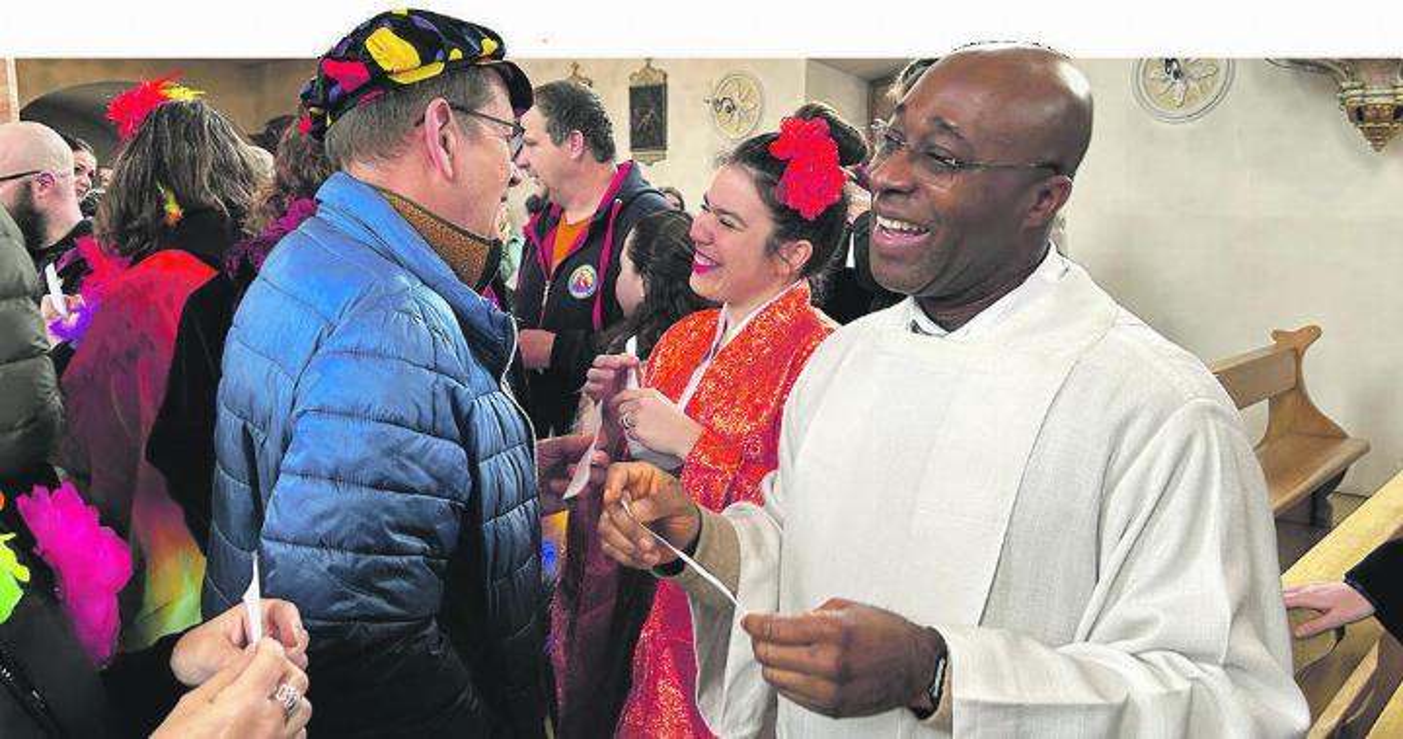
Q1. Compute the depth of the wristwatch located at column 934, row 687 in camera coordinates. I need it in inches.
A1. 59.8

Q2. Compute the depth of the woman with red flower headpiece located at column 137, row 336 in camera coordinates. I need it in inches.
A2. 98.3

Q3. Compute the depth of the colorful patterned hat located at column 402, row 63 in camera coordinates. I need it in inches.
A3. 72.7

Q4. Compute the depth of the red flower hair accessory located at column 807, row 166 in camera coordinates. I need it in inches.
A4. 94.8

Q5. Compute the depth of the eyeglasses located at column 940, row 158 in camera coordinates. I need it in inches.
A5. 66.2

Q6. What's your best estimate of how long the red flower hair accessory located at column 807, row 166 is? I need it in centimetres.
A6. 13.7

